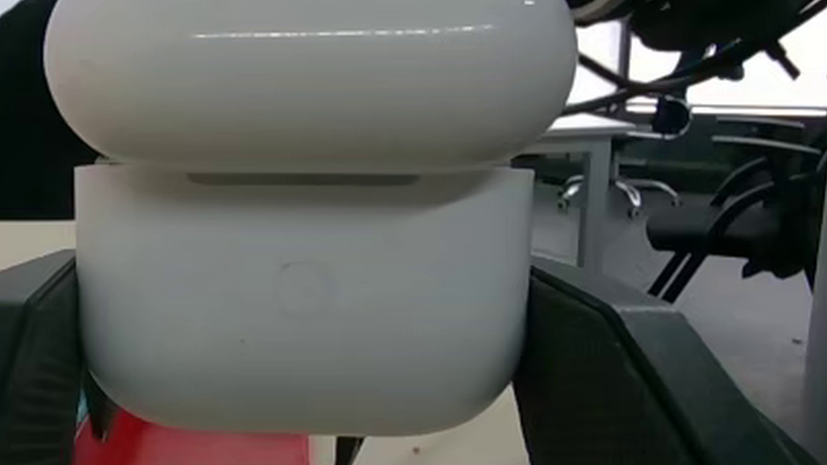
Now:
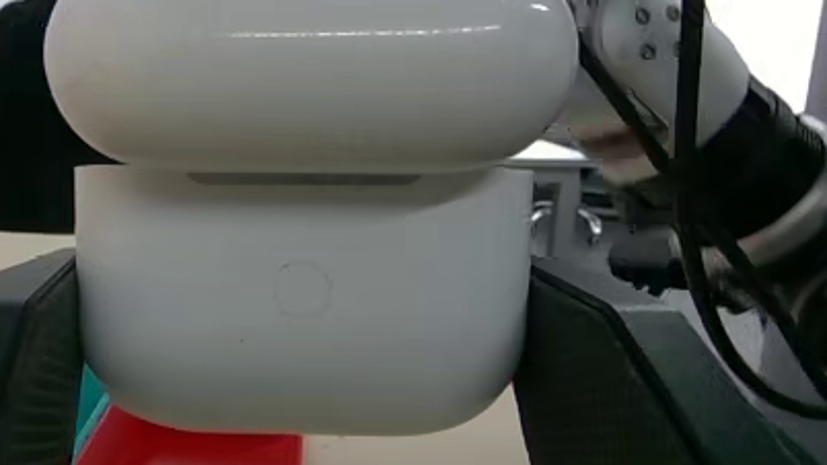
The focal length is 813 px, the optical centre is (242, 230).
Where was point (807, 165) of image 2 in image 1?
moved
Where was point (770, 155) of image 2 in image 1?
moved
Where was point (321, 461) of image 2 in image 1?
hidden
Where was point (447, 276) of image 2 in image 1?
moved
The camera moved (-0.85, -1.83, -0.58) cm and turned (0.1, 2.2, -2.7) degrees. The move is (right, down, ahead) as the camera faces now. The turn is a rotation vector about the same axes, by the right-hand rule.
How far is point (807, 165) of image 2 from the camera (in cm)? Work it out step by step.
Same point in image 1: it moved, so can't triangulate
Depth by eye ≈ 28.1 cm
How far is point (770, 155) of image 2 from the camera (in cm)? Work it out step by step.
Same point in image 1: it moved, so can't triangulate
Depth by eye ≈ 27.6 cm
